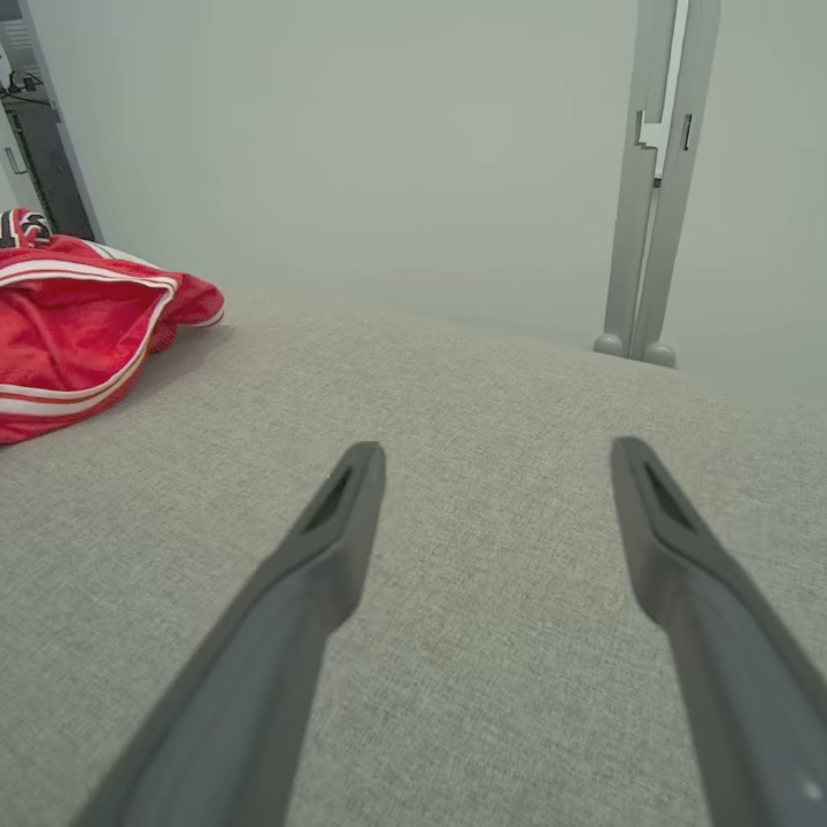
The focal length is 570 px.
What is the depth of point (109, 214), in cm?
104.4
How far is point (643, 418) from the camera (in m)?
0.331
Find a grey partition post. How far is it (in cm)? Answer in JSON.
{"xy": [642, 262], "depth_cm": 67.8}
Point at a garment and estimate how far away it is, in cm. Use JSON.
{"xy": [20, 323], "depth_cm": 34.4}
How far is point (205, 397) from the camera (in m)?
0.354
